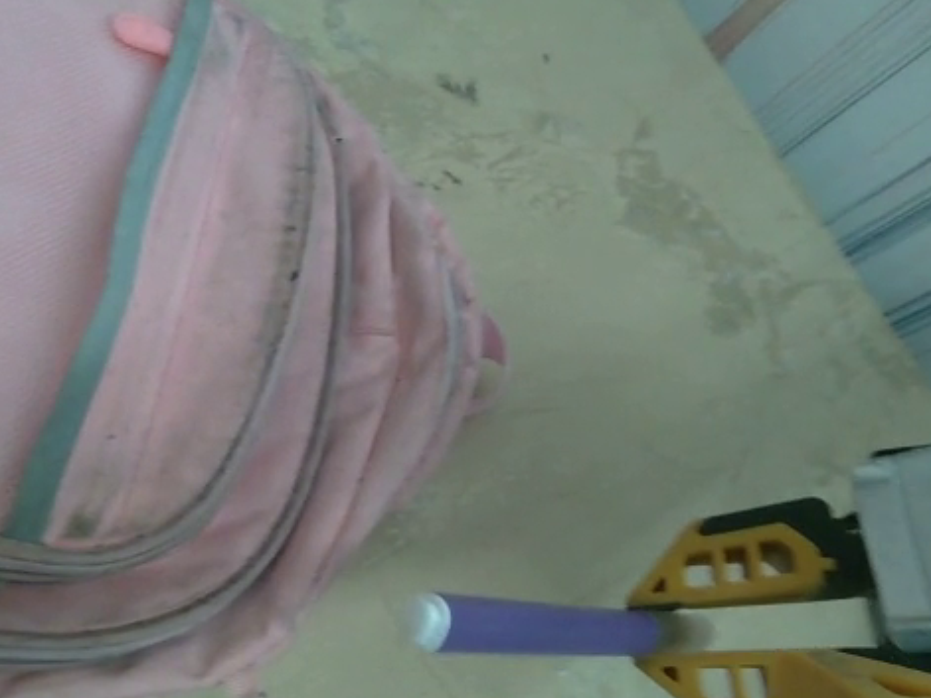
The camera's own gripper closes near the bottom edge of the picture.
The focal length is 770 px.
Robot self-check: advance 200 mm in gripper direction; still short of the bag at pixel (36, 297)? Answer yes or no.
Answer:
No
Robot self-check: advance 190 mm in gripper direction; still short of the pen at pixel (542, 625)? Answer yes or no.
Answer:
No
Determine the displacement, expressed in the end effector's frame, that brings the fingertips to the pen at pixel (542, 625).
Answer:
Right 48 mm / down 76 mm / forward 97 mm
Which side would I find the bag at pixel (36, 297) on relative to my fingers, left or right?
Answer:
Left
